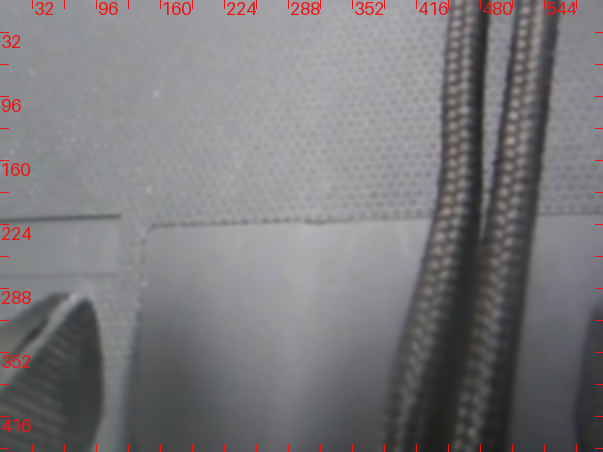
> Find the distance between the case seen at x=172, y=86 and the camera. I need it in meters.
0.152
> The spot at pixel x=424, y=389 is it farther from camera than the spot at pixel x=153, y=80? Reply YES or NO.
NO
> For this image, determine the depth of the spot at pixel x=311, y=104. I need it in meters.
0.143
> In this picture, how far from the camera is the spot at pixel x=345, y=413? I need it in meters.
0.129
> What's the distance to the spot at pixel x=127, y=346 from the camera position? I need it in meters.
0.143
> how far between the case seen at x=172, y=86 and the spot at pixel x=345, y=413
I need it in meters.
0.072
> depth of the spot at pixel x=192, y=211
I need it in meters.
0.145
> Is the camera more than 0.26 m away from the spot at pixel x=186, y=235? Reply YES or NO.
NO
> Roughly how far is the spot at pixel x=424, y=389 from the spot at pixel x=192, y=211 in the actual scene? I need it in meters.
0.055
